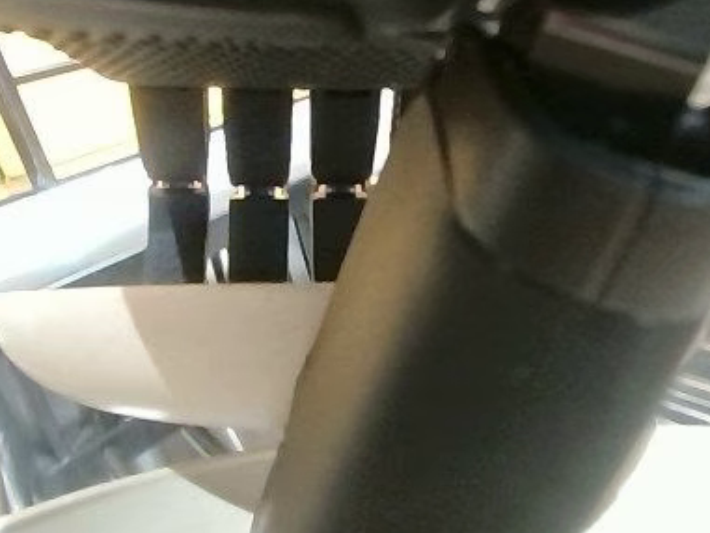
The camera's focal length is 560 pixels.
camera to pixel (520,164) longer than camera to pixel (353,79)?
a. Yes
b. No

b.

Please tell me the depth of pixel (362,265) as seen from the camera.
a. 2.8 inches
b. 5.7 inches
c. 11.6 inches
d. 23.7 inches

a.

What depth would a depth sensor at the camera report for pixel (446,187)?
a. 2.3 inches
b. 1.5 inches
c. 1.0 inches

a.

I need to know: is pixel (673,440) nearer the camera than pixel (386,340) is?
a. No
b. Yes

a.

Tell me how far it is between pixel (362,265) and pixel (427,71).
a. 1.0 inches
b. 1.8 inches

a.

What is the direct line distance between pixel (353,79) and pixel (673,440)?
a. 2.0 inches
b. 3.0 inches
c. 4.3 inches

c.

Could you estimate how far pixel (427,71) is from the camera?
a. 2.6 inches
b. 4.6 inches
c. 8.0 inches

a.

